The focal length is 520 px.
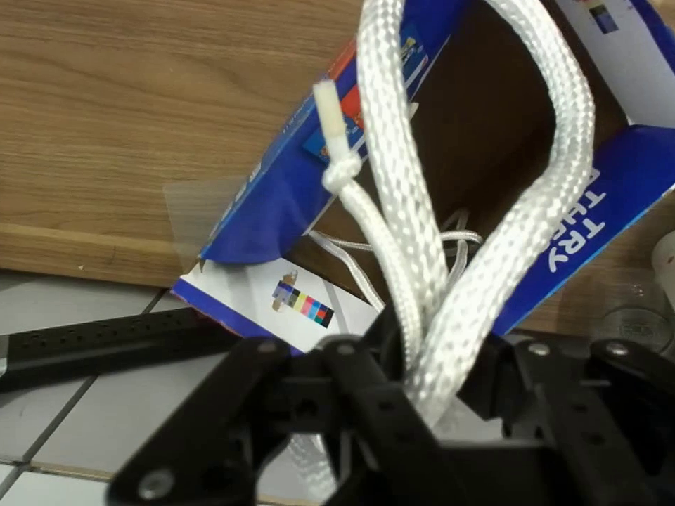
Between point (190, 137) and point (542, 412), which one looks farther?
point (190, 137)

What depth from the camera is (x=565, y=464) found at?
0.279ft

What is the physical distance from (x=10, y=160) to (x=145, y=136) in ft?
0.481

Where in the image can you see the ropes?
(385, 91)

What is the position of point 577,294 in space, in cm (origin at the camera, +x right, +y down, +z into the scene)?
(24.9, 4.4, 54.5)

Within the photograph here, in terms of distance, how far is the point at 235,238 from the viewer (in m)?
0.301

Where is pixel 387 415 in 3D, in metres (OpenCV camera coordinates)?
(0.009, 0.030, 0.094)

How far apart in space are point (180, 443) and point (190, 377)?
1.326 feet

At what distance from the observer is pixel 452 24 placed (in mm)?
316

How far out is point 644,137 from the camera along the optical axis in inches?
11.58

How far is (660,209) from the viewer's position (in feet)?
1.652

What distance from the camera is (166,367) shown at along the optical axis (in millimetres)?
479

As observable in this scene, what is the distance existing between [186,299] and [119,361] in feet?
0.665

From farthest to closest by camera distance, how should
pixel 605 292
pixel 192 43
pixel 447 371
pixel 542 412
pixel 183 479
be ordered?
1. pixel 605 292
2. pixel 192 43
3. pixel 447 371
4. pixel 542 412
5. pixel 183 479

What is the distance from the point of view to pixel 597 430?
0.092 m

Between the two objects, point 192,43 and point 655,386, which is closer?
point 655,386

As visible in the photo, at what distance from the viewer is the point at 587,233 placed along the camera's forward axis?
0.282 m

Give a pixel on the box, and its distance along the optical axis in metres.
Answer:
(285, 186), 0.294 metres

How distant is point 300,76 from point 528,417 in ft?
1.349
